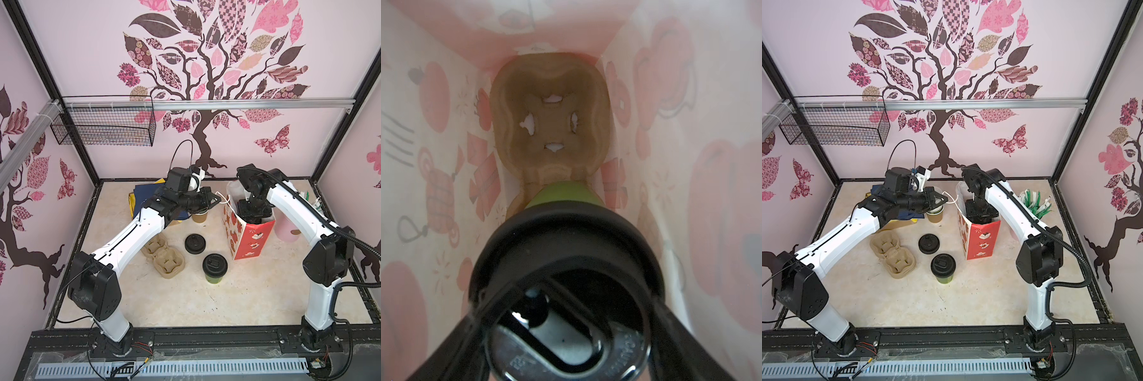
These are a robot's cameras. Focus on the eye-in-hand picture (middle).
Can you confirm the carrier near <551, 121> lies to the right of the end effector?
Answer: No
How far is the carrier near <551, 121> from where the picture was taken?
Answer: 221 millimeters
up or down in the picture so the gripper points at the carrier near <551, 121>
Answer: Up
